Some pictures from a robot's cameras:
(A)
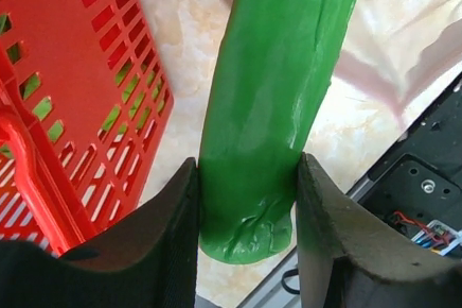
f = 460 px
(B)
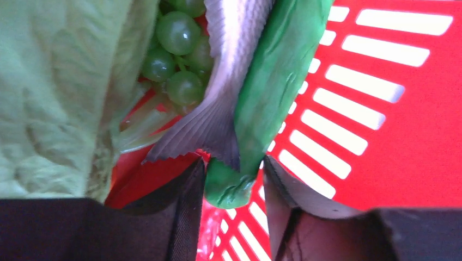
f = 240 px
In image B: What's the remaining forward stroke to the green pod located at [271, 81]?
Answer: 0.3 inches.
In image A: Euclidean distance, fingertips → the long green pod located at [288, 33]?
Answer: 1.9 inches.
